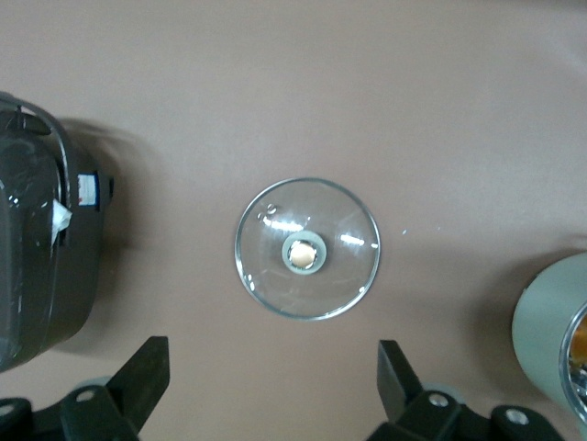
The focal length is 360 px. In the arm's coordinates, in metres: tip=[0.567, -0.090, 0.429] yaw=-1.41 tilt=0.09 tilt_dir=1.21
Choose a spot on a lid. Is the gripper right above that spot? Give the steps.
Lid: pixel (307, 248)
Spot straight below the gripper: (310, 254)
Offset right in the picture ≈ -0.004 m
Offset up in the picture ≈ 0.010 m
Picture right, in the arm's axes = (cos(yaw), sin(yaw)) = (cos(-1.41), sin(-1.41)) = (0.160, -0.987)
Picture up, in the arm's axes = (-sin(yaw), cos(yaw)) = (0.987, 0.160)
Move = offset right × picture right + offset up × picture up = -0.004 × (0.160, -0.987) + 0.010 × (0.987, 0.160) = (0.009, 0.006) m
Goal = tip + move = (0.567, -0.090) + (0.009, 0.006) = (0.576, -0.084) m
Length of the move = √(0.009² + 0.006²) = 0.011 m
Lined up (within 0.02 m)? 0.011 < 0.02, so yes
